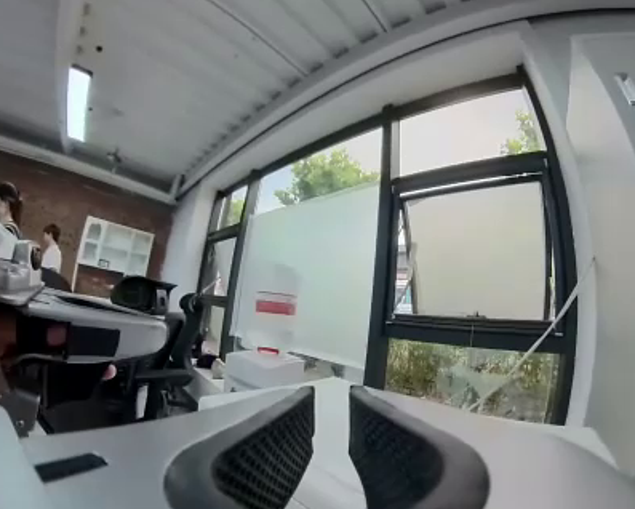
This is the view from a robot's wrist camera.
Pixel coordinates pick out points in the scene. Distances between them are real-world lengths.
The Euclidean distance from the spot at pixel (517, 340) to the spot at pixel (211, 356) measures 2561 mm.
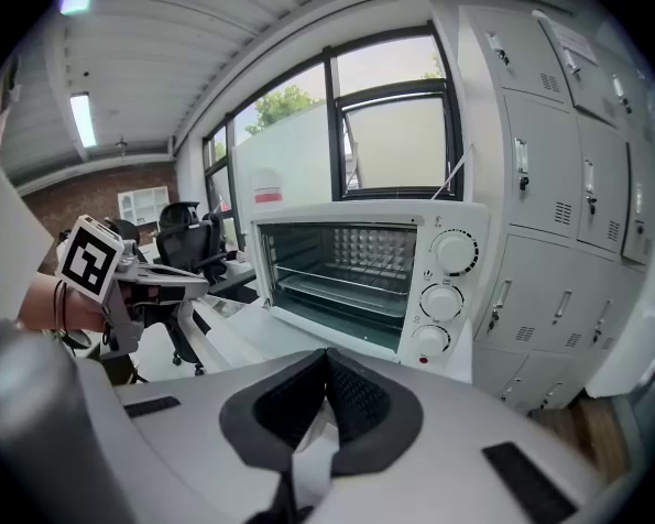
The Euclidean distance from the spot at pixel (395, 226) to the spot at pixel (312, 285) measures 252 mm.
